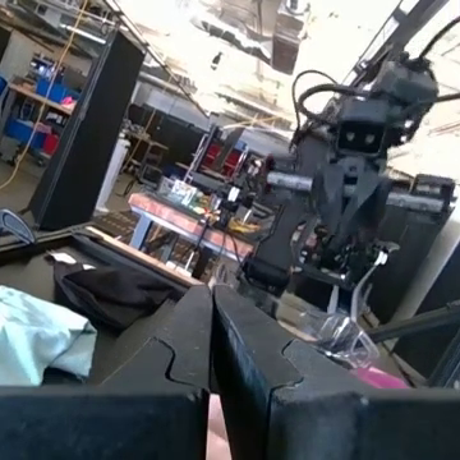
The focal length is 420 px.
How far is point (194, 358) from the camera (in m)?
0.067
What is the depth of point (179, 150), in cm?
524.1
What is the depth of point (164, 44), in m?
5.149
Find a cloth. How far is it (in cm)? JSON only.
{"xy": [115, 295], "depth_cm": 62.8}
